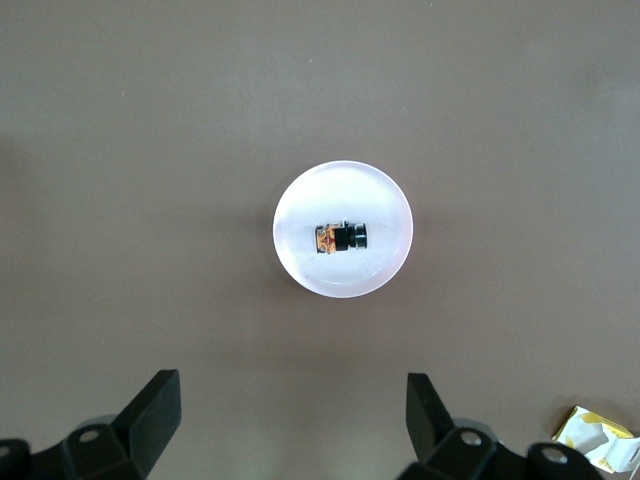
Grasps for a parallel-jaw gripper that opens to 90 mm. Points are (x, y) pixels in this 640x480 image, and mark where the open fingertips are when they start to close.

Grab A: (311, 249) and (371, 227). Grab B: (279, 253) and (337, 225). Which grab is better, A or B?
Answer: A

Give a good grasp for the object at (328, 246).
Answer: [[338, 216], [342, 254]]

